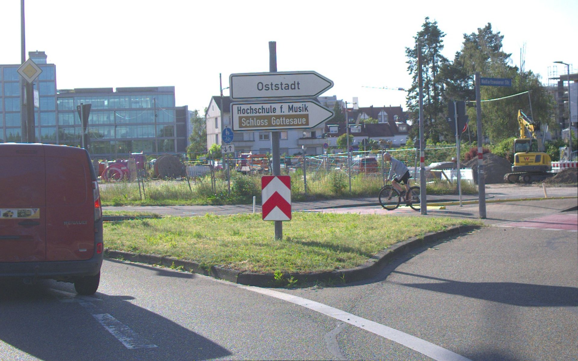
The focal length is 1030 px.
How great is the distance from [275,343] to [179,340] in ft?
2.70

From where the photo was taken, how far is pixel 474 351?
26.1 ft

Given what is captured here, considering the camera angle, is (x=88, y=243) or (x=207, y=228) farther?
(x=207, y=228)

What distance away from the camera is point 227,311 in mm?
10379

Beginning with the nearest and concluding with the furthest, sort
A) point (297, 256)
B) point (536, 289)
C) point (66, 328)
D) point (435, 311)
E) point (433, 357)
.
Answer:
1. point (433, 357)
2. point (66, 328)
3. point (435, 311)
4. point (536, 289)
5. point (297, 256)

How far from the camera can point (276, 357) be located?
785 cm

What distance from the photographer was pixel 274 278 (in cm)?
1304

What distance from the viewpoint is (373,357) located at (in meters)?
7.83

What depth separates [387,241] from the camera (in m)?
16.5

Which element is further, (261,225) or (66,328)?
(261,225)

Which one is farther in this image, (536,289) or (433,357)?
(536,289)

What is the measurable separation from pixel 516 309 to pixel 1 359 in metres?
5.12

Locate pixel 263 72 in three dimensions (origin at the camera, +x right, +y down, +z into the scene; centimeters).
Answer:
(-39, -175, 1736)

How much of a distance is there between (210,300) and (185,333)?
7.05ft

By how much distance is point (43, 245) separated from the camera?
1074cm

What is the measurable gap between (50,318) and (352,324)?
294 cm

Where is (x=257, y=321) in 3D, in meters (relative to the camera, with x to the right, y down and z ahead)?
(-0.27, 1.35, 9.70)

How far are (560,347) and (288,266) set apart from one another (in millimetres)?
5630

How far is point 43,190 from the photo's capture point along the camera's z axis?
1096 cm

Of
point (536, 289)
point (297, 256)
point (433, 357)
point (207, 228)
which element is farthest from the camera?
point (207, 228)

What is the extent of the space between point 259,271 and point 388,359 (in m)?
5.61

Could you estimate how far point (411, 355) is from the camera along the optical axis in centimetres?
791

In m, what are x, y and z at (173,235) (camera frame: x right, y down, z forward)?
(-2.04, 1.04, 18.53)
